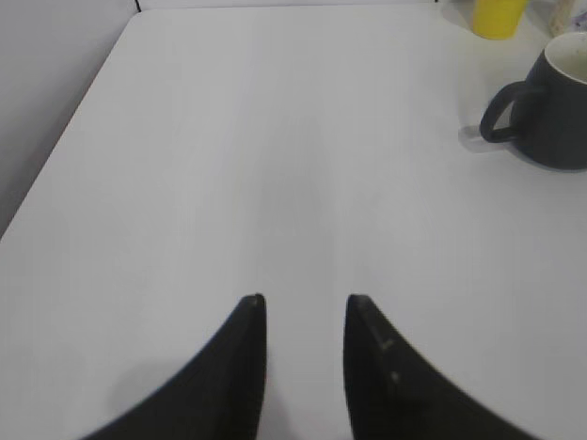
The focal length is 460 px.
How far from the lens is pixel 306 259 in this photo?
343 millimetres

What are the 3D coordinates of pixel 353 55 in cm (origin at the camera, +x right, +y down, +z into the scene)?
(6.8, -18.8, 52.5)

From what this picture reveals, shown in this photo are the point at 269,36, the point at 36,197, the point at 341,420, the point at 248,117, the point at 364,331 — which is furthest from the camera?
the point at 269,36

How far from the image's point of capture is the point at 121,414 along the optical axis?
276mm

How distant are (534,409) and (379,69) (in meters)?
0.364

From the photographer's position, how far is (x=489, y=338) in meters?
0.297

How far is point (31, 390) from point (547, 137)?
0.407 m

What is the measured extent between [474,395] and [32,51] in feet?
1.600

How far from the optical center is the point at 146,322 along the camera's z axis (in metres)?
0.314

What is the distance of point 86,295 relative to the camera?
1.083 ft

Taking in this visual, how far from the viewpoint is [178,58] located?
0.538 meters

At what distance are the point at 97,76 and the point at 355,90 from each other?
11.21 inches

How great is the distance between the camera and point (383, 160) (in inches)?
16.10

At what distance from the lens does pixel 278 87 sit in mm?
490

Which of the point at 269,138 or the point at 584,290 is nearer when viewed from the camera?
the point at 584,290

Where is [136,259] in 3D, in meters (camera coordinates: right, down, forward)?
(-0.117, 0.029, 0.349)

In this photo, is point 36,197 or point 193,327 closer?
point 193,327

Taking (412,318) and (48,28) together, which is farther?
(48,28)

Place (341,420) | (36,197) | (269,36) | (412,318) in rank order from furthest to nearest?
(269,36) > (36,197) > (412,318) > (341,420)

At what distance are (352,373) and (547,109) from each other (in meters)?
0.330

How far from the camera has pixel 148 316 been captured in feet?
1.040

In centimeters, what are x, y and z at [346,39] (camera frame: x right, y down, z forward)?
(6.3, -21.5, 54.9)

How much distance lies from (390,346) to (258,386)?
3.4 centimetres
